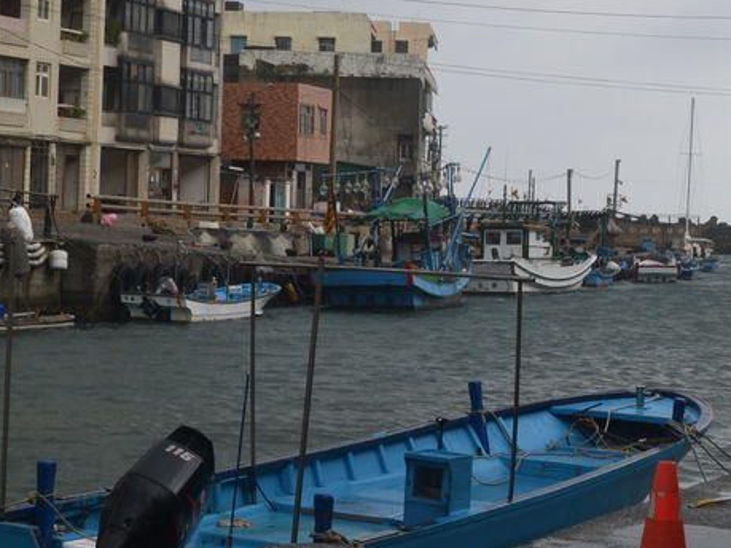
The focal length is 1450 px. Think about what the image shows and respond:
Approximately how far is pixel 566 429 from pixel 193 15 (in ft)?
168

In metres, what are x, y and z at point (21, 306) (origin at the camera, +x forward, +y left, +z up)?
(45.55, 10.78, -1.01)

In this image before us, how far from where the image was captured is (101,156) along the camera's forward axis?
64.0 metres

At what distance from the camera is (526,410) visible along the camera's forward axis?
1949 centimetres

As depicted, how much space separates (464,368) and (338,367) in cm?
375

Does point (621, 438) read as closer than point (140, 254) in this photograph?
Yes

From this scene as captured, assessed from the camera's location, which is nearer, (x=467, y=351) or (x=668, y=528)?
(x=668, y=528)

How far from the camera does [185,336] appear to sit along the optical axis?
143ft

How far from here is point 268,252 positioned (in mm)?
62832

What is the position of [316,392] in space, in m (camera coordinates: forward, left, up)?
(32.11, 1.09, -2.60)

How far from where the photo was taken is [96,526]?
13.2 meters

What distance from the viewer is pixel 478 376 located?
38.0m

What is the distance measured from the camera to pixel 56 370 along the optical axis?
1314 inches

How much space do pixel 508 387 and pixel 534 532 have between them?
22.2 meters

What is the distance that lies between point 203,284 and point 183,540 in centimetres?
4114

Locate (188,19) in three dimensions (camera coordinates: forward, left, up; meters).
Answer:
(67.97, 8.38, 12.03)

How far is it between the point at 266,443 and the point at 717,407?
1316 cm

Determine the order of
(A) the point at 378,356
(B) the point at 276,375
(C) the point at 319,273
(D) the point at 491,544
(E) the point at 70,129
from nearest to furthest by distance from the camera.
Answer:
(C) the point at 319,273
(D) the point at 491,544
(B) the point at 276,375
(A) the point at 378,356
(E) the point at 70,129

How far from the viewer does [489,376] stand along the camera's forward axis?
38425mm

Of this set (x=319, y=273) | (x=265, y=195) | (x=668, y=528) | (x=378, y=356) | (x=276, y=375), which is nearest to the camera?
(x=668, y=528)

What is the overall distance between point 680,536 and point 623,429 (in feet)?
45.9

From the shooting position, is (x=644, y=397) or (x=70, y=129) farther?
(x=70, y=129)

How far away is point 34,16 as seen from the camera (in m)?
58.0
